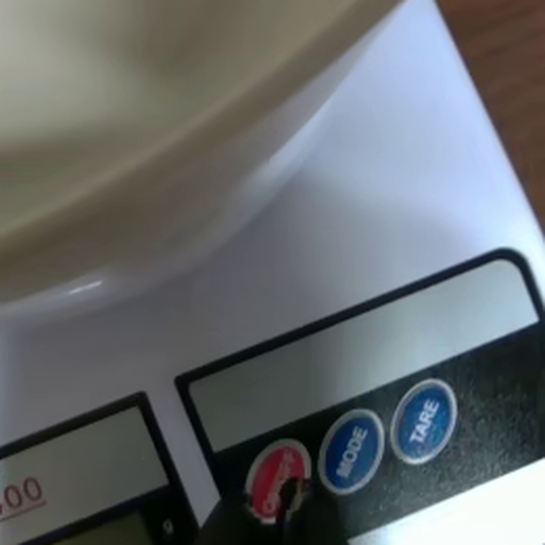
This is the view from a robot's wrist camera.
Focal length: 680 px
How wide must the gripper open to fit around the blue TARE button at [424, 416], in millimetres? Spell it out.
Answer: Eleven millimetres.
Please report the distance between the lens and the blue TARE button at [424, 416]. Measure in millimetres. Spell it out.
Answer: One hundred twenty-two millimetres.
